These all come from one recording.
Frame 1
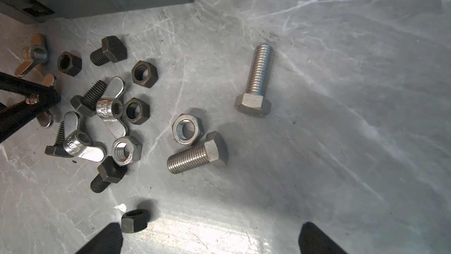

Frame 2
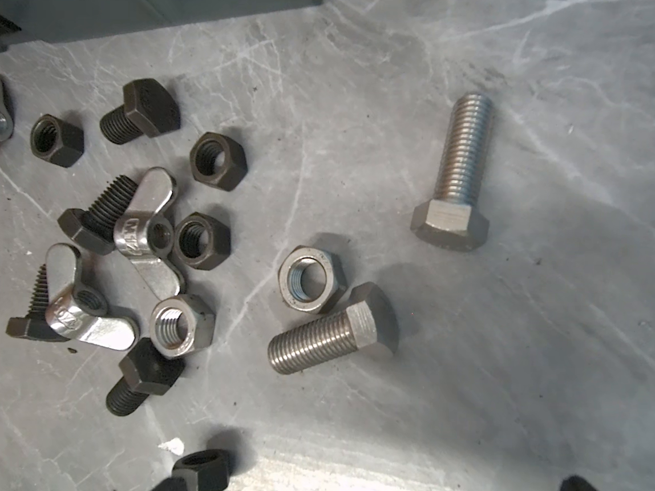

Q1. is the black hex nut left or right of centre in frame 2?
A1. left

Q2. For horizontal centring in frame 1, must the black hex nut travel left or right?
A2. right

